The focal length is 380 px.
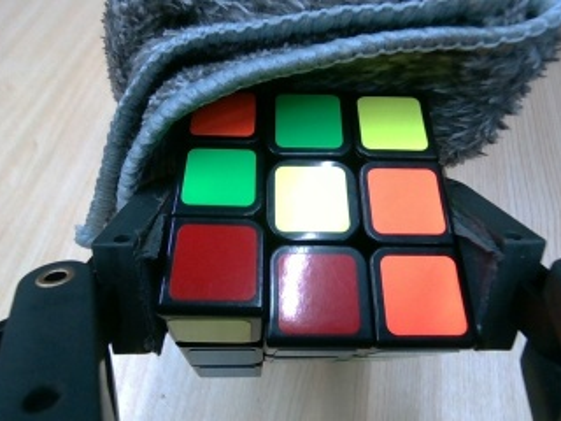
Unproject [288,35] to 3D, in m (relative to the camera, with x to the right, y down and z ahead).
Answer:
(0.002, -0.042, 0.091)

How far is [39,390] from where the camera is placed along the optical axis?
0.161 feet

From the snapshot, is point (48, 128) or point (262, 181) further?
point (48, 128)

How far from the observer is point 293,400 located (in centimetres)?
15.6

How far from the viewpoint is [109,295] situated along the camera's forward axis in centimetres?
7.5

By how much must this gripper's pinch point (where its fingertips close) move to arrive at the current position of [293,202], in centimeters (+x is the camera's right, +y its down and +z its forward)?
(-0.5, -0.4, -2.8)

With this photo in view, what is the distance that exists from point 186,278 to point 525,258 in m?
0.066

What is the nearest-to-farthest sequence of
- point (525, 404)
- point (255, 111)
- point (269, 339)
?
point (269, 339)
point (255, 111)
point (525, 404)

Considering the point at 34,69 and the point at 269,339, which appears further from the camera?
the point at 34,69

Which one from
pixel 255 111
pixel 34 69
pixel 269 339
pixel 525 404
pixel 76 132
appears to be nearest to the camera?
pixel 269 339

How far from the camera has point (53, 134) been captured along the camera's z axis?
0.894 feet

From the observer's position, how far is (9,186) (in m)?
0.252

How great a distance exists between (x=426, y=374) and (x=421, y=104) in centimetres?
11.3

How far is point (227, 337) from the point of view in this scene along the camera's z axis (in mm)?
79

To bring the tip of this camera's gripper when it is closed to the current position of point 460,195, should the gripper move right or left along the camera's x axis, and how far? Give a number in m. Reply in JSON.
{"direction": "right", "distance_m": 0.035}

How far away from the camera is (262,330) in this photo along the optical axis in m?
0.076

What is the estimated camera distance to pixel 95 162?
25.0 centimetres

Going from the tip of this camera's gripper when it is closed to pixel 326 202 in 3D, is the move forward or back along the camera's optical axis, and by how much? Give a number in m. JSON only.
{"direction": "back", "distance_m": 0.028}

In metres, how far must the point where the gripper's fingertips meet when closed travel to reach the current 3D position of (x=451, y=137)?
0.049

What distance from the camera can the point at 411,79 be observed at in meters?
0.092

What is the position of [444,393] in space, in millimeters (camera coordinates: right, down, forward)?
(64, 72, 149)

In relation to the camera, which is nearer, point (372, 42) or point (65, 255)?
point (372, 42)

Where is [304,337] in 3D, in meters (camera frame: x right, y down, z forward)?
(0.004, 0.024, 0.072)

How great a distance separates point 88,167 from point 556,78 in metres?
0.293

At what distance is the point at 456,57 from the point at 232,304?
79 millimetres

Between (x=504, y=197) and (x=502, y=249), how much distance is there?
5.27 inches

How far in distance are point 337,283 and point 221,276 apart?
0.075ft
